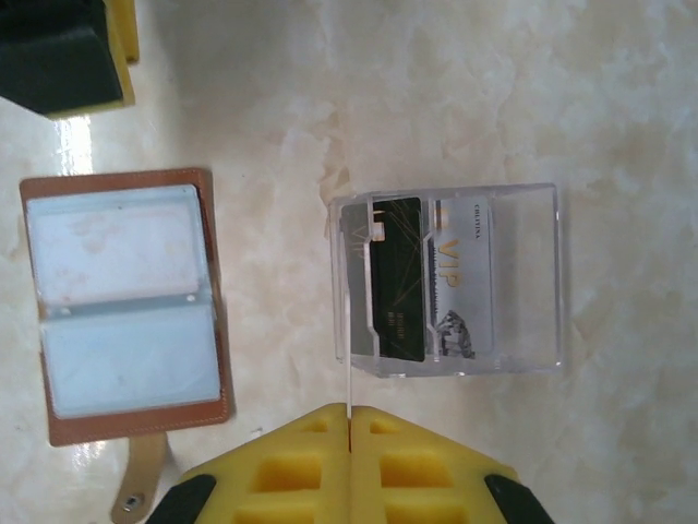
What is the depth value of point (40,247)?
0.25 metres
How far apart are point (189,380) and point (515,37) in real space, point to point?
0.31 metres
Give the depth of point (561,33) relative to the camera.
0.29 metres
How far do you reckon point (188,321) is from point (377,467)?
0.22 metres
What distance is point (188,321) from the camera at?
0.26 metres
What is the direct line distance between point (40,247) and point (212,130)?
0.12 metres
